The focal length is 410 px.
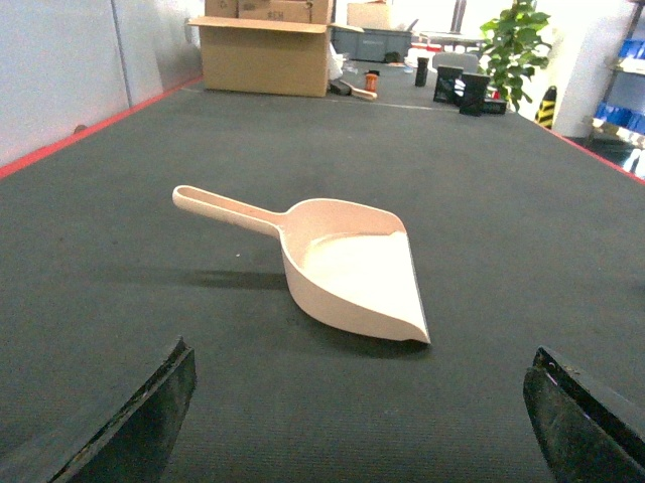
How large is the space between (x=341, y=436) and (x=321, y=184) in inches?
21.91

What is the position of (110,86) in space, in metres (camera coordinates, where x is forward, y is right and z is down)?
(1.237, -0.683, -0.503)

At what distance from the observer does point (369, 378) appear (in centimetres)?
36.2

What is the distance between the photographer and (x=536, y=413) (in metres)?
0.098

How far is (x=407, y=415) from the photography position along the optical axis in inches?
13.18

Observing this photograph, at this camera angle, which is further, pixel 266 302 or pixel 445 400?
pixel 266 302

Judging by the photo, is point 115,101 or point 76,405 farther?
point 115,101

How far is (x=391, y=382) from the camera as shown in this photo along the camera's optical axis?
1.180 feet

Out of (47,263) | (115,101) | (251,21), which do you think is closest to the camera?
(47,263)

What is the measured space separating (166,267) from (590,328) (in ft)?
1.616

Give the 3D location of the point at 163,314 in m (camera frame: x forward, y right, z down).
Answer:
(0.421, -0.176, 0.069)

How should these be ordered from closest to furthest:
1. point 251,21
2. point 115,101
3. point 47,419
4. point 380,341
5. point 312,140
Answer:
point 47,419 → point 380,341 → point 312,140 → point 115,101 → point 251,21

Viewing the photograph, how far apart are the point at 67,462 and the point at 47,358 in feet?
1.241

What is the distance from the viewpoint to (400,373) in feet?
1.210

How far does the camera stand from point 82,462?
63mm

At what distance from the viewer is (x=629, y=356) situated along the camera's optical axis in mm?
396

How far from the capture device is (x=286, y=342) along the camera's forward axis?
39.6 centimetres

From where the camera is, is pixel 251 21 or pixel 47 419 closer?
pixel 47 419

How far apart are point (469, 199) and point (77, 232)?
2.115ft

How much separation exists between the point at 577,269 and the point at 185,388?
1.871 feet

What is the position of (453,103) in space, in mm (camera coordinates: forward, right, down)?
(1644, 494, -597)

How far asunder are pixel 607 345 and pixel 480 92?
125.4 cm

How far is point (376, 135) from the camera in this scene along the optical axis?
3.852 ft
